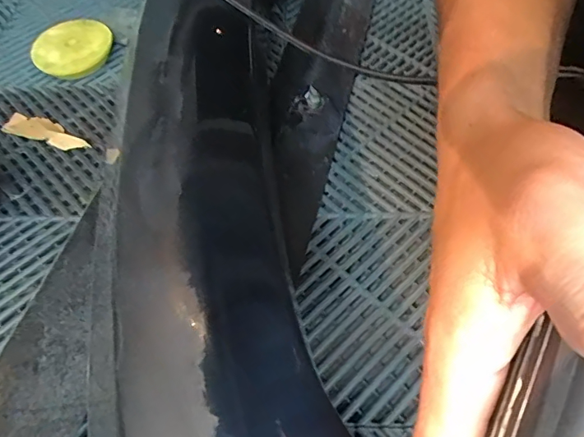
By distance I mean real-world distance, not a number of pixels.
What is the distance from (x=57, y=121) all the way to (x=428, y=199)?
1.469 ft

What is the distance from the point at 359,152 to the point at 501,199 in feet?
1.33

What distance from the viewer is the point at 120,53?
621 millimetres

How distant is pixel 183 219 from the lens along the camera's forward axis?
1.173ft

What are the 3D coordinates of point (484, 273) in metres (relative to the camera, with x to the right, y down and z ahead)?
(0.056, 0.016, 0.138)

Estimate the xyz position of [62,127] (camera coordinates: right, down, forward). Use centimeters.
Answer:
(-27.4, -10.9, 56.6)

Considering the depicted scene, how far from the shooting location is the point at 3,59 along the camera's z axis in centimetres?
64.3

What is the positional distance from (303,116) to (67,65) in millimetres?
313

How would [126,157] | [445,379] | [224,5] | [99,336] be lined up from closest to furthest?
[445,379], [99,336], [126,157], [224,5]

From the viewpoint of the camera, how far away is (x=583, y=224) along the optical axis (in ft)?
0.37

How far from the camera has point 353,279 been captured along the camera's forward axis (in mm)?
445

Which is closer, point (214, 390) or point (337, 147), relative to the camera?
point (214, 390)

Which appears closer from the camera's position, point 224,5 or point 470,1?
point 470,1

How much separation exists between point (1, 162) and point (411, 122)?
0.47 meters

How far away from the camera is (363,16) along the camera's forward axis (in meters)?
0.64

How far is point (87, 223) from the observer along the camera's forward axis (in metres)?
0.44

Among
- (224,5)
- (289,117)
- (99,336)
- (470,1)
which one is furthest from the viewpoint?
(289,117)

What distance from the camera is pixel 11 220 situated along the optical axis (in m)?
0.50

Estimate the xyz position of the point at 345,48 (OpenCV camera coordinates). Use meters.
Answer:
(0.069, -0.219, 0.609)

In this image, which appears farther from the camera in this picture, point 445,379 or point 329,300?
point 329,300

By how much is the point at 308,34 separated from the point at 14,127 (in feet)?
1.24

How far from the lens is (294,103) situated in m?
0.52

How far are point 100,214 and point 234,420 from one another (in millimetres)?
233
